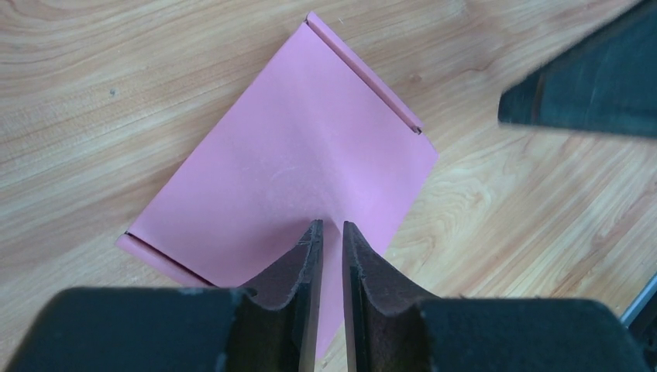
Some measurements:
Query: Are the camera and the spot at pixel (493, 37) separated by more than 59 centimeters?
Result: Nope
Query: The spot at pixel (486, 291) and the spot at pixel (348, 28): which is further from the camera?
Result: The spot at pixel (486, 291)
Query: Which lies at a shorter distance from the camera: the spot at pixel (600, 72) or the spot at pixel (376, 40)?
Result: The spot at pixel (600, 72)
